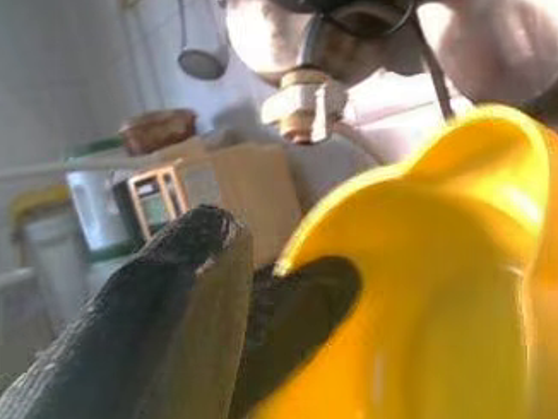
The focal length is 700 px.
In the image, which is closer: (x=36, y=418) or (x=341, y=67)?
(x=36, y=418)

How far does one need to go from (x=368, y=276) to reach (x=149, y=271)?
0.512ft

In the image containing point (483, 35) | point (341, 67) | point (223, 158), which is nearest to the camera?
point (483, 35)

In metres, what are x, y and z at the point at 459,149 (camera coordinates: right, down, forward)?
(0.048, -0.016, 0.176)

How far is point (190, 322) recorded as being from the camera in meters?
0.07

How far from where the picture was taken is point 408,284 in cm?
22.5

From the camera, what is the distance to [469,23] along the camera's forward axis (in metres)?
0.55

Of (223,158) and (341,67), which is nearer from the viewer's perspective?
(341,67)

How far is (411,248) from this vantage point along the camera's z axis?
216mm

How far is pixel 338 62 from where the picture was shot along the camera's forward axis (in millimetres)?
602

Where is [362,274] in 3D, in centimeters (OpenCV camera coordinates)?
(2.8, 2.1, 22.7)

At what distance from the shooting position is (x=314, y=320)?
8.43 inches

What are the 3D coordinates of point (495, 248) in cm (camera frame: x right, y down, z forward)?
(6.4, 1.1, 19.6)

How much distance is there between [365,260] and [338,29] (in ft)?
1.29

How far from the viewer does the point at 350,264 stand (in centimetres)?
22.4

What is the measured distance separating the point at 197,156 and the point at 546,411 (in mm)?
741

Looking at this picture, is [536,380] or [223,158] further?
[223,158]

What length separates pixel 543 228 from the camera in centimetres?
15.0

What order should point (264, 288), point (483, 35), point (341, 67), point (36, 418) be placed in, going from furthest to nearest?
point (341, 67)
point (483, 35)
point (264, 288)
point (36, 418)

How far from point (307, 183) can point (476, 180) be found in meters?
0.77

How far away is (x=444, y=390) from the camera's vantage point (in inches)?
8.68

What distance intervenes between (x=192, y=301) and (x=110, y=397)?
0.01m
